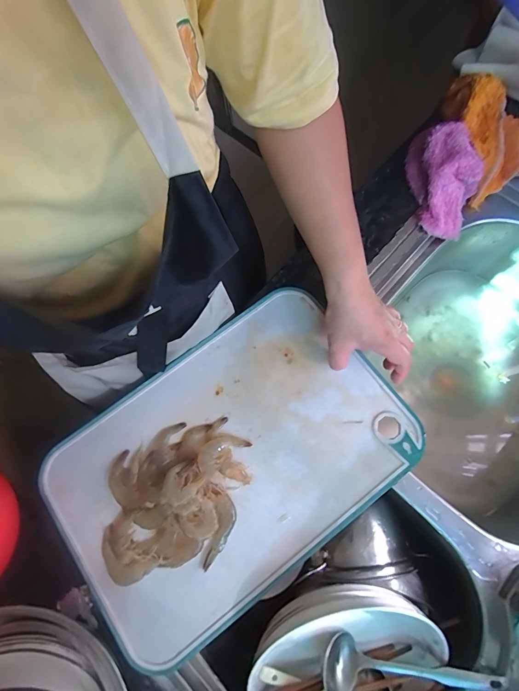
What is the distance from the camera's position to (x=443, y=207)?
487mm

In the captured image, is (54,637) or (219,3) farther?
(54,637)

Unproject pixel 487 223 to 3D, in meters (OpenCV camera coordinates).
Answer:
(0.334, -0.180, 0.518)

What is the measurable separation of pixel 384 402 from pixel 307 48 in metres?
0.353

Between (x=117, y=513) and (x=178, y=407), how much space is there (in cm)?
13.6

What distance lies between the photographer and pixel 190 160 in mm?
199

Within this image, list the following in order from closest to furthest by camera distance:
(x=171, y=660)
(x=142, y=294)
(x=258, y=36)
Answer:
(x=258, y=36) < (x=142, y=294) < (x=171, y=660)

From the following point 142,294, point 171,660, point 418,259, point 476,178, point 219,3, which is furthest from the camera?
point 418,259

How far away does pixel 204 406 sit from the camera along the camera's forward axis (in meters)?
0.438

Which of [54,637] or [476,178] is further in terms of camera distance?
[476,178]

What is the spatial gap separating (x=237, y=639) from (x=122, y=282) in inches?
20.01

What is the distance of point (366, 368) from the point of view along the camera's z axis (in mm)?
441

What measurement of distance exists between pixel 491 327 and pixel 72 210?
28.78 inches

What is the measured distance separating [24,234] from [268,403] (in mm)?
304

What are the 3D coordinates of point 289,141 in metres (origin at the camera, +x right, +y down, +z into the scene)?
(0.028, -0.196, 0.339)

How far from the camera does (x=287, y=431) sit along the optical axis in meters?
0.427

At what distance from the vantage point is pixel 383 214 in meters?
0.501

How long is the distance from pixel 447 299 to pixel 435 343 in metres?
0.100

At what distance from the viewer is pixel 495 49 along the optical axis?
57.3 centimetres

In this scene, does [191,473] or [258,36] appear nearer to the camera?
[258,36]

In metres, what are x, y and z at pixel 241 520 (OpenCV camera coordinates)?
(-0.021, 0.199, 0.401)

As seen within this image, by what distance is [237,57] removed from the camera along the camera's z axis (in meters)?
0.262

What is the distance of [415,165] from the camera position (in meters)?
0.510
